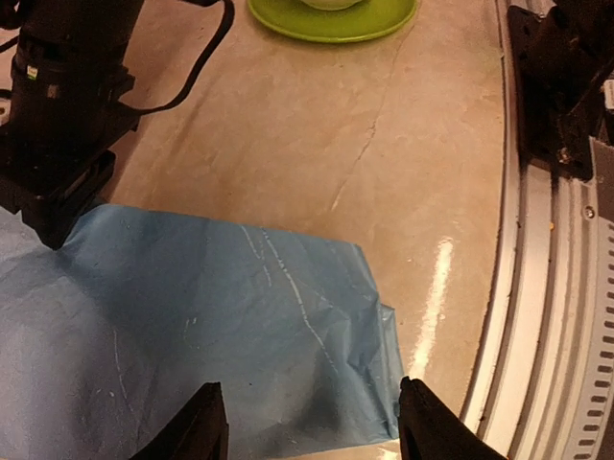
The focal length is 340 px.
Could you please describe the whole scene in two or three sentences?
A thin, creased sheet of material lies on a smooth tan surface, with part of a dish visible at the top edge. A dark robotic-looking device with a cable reaches in from the upper left, and metal rails or panels run along the right side. Two dark gripper fingertips show at the bottom edge.

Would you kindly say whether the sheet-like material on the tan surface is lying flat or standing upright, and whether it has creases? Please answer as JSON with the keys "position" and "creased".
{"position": "lying flat", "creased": true}

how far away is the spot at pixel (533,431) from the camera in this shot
15.6 centimeters

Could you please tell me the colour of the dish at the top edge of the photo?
The dish is bright green.

